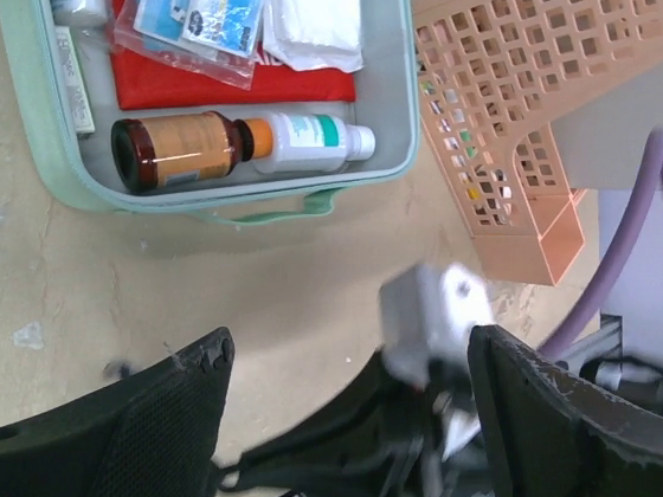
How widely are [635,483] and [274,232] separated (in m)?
0.378

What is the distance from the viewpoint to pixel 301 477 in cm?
27.2

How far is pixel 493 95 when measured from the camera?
44.3cm

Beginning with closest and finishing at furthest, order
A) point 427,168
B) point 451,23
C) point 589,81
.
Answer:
1. point 589,81
2. point 451,23
3. point 427,168

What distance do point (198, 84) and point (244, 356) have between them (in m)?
0.206

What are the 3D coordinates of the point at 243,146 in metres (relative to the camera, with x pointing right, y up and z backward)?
(-0.060, 0.071, -0.361)

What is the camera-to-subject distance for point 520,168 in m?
0.573

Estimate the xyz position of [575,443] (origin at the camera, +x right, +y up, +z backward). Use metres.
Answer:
(0.039, -0.031, -0.076)

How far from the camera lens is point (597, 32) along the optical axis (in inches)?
13.70

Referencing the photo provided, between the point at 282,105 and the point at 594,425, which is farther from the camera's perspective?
the point at 282,105

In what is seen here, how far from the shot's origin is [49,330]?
332mm

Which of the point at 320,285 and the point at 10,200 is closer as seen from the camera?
the point at 10,200

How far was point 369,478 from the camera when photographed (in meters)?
0.258

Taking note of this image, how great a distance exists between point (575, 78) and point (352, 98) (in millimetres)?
184

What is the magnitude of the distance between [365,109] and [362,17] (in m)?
0.074

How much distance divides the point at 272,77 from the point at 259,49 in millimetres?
22

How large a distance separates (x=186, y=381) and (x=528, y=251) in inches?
18.97

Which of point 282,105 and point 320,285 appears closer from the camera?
point 282,105

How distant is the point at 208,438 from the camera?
130 mm

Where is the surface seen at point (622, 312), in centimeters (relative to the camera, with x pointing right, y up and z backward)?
(49.7, -11.0, -81.8)

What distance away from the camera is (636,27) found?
1.078ft

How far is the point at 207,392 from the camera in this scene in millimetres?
128

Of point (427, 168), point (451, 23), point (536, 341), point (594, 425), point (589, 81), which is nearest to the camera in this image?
point (594, 425)
